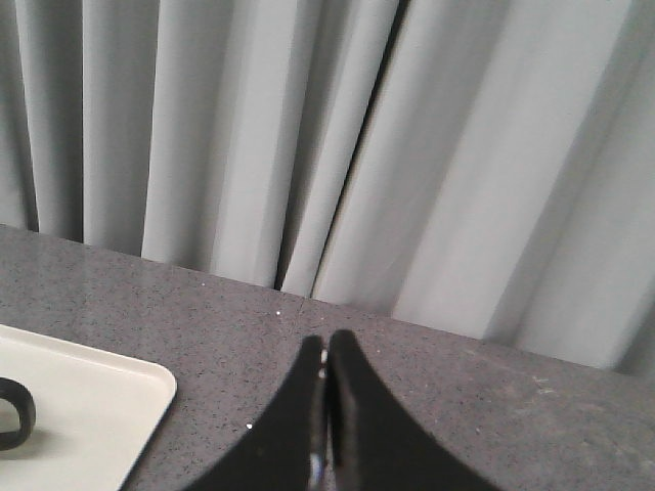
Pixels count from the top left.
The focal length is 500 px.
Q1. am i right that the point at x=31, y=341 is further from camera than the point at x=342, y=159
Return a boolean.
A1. false

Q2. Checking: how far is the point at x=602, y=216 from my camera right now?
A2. 62.7 cm

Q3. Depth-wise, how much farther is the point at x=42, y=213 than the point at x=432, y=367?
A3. 9.4 cm

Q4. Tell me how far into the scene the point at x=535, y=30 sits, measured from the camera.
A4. 54.5 cm

